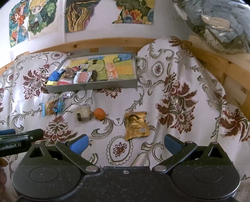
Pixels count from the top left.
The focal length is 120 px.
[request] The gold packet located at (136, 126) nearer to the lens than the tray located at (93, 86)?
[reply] Yep.
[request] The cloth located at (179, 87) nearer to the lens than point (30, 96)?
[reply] Yep.
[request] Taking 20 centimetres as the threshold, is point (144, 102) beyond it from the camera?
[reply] Yep.
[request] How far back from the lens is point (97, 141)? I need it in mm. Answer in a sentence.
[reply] The camera is separated from point (97, 141) by 269 millimetres.
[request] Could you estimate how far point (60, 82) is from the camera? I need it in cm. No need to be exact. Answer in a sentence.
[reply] Point (60, 82) sits 38 centimetres from the camera.
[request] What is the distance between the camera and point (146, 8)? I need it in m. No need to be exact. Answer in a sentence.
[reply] In camera coordinates, point (146, 8) has a depth of 0.49 metres.
